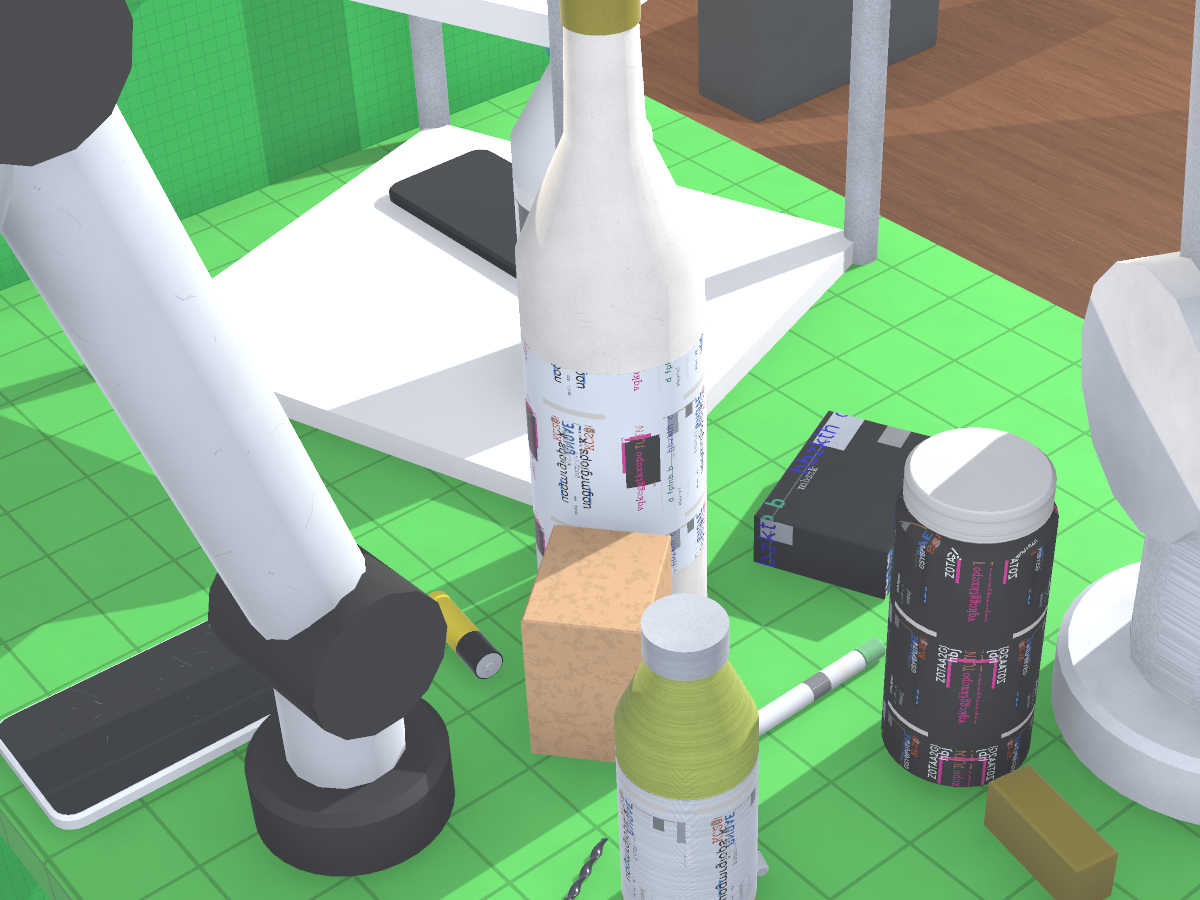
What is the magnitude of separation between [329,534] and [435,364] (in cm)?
34.8

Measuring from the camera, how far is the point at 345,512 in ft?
3.182

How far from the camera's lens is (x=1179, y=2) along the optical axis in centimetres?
291.0

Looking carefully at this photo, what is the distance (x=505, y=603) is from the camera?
91.2cm

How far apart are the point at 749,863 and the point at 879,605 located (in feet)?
0.667

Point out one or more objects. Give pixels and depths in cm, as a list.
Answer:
- box [838,505]: 91.4 cm
- jar [968,605]: 74.5 cm

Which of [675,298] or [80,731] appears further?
[80,731]

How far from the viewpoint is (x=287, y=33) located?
1194mm

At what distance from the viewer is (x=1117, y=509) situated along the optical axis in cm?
95.0

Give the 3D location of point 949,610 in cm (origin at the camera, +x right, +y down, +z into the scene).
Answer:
(13.1, 6.0, 75.0)

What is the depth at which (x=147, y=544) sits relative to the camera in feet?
3.136

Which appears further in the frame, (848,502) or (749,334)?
(749,334)

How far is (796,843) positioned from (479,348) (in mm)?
367

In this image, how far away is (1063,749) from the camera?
825 mm

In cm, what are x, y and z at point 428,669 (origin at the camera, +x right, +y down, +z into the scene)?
(-6.5, 8.3, 75.4)

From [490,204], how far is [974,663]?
0.502 meters

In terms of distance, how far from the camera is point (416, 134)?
1253 millimetres
